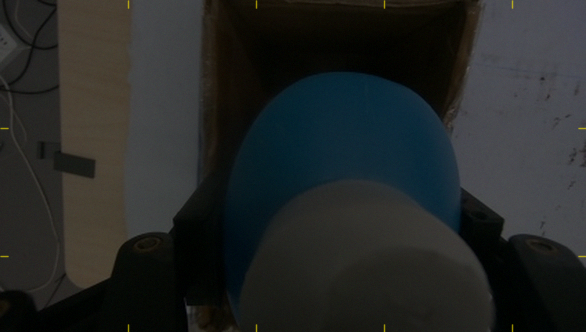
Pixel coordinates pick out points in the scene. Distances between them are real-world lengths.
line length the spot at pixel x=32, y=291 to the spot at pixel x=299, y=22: 1480 millimetres.
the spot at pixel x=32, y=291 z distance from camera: 1119 millimetres.
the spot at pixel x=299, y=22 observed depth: 154 millimetres.
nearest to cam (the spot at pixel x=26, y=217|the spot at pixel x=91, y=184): The spot at pixel x=91, y=184.
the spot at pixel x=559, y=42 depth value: 256 millimetres.
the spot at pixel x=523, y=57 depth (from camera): 260 millimetres.
